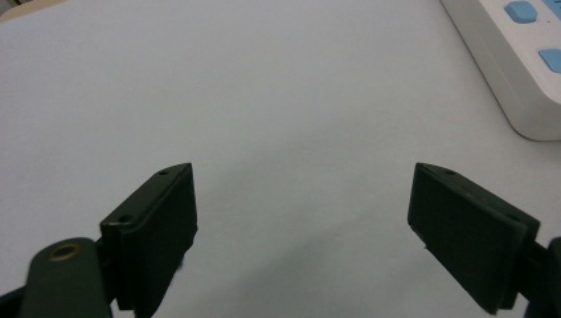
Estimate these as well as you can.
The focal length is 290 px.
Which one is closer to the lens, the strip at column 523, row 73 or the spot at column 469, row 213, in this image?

The spot at column 469, row 213

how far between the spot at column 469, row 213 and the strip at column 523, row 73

Around 123 mm

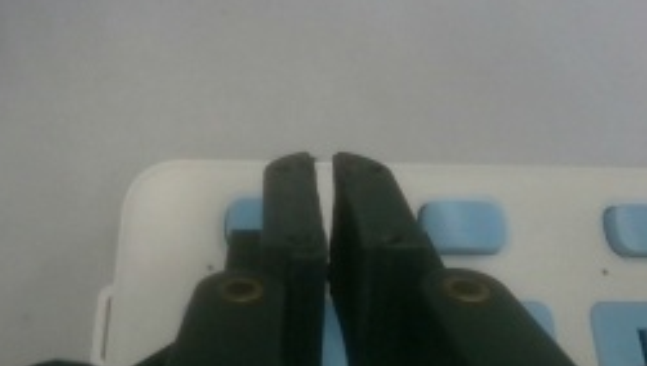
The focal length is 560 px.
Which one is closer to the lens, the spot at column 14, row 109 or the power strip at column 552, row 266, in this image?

The power strip at column 552, row 266

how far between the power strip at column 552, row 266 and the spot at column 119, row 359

Around 92 mm

